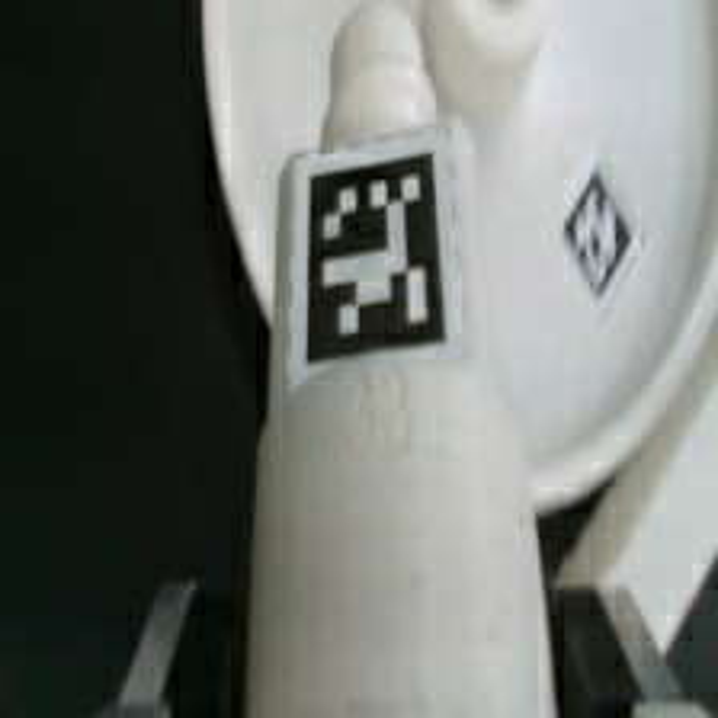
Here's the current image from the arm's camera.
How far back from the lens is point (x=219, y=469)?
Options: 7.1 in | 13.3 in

7.1 in

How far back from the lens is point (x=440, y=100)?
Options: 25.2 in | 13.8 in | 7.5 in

7.5 in

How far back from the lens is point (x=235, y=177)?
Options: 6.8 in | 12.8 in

6.8 in

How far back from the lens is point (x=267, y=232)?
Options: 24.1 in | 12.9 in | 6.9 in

6.9 in

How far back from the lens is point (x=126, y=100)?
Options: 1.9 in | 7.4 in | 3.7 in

7.4 in

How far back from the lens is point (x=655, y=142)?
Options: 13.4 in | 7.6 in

7.6 in

